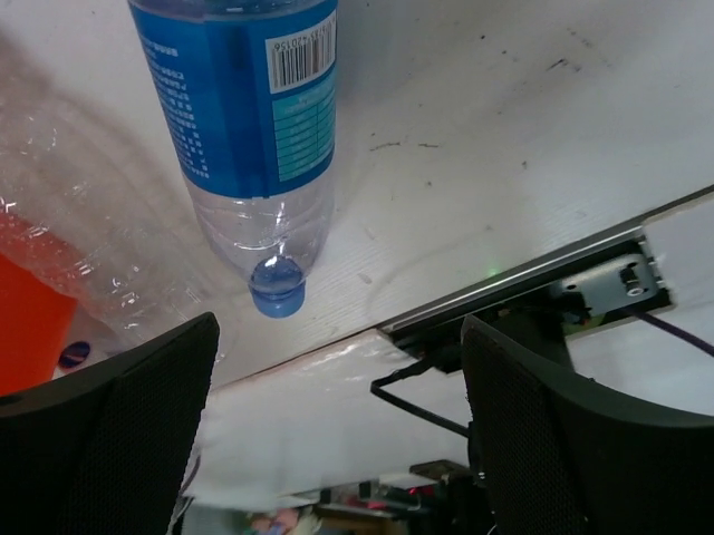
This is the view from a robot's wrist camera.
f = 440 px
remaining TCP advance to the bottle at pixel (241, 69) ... 42 millimeters.
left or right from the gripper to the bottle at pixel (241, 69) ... Left.
